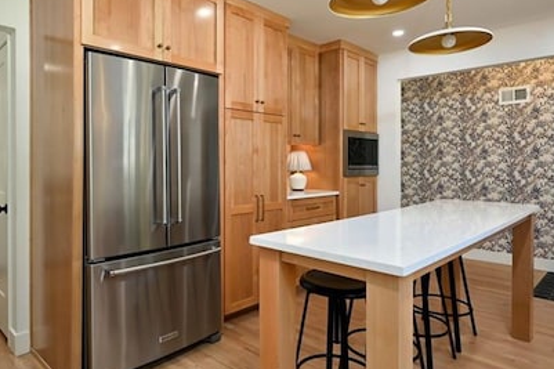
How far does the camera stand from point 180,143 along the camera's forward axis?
2.38m

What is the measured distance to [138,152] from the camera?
2150 millimetres

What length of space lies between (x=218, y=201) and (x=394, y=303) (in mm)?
1650

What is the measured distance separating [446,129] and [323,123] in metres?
1.84

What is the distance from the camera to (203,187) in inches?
101

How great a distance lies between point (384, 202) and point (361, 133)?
102 centimetres

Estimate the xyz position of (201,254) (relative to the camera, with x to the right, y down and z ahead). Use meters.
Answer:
(-0.52, 0.47, 2.53)

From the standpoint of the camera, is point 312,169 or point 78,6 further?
point 312,169

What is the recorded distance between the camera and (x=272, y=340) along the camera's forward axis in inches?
62.6

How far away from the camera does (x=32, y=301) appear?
7.79 feet

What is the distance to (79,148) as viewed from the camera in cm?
193

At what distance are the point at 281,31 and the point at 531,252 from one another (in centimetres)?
261

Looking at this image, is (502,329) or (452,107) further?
(452,107)

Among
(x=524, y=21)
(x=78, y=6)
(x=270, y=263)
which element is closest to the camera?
(x=270, y=263)

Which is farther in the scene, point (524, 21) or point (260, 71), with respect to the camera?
point (524, 21)

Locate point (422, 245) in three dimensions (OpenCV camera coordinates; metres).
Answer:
(0.56, 0.23, 1.57)

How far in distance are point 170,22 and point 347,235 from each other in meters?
1.73

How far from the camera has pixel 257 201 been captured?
10.4ft

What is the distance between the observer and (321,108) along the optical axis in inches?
173

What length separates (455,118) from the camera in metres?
5.11

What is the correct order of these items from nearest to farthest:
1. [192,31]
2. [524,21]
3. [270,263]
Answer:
[270,263]
[192,31]
[524,21]

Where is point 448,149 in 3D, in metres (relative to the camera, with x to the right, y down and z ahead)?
(2.21, -0.47, 5.18)

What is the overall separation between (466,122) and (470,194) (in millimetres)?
914
